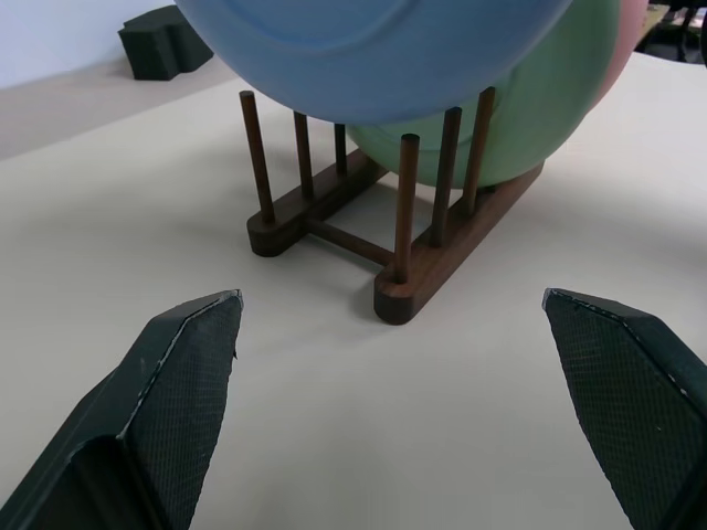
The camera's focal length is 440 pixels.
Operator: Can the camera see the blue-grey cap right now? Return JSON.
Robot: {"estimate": false}
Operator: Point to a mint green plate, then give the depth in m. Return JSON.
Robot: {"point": [551, 99], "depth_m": 0.22}
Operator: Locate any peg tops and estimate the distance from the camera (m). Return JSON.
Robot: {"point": [412, 142], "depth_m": 0.18}
